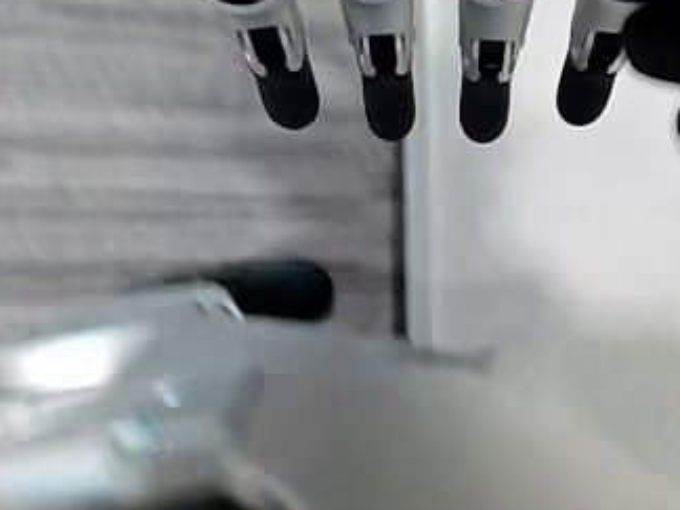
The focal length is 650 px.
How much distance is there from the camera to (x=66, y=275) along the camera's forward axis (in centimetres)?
58.1

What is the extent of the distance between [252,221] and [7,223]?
18.0 centimetres

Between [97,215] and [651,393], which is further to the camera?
[97,215]

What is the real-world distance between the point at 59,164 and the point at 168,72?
0.369 ft

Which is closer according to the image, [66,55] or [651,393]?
[651,393]

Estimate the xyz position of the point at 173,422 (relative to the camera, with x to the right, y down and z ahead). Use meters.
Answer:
(-0.048, 0.050, 0.209)

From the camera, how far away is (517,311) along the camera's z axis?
0.834ft

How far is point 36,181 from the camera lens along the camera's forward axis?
0.58 metres

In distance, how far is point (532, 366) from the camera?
0.810ft

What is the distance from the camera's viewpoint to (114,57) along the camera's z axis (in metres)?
0.59

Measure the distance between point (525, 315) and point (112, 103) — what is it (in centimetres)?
44.4

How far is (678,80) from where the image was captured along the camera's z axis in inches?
2.29

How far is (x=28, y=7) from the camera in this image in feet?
1.93

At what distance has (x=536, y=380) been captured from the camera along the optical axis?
0.24 meters

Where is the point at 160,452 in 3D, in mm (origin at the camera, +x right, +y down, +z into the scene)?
(-48, 55, 196)

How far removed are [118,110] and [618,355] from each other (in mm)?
480

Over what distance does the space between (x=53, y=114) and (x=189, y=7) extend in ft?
0.45

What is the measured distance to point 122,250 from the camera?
1.916 ft

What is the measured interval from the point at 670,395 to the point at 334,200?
0.41 metres

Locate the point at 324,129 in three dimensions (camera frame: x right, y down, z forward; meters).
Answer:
(-0.012, -0.111, 0.599)
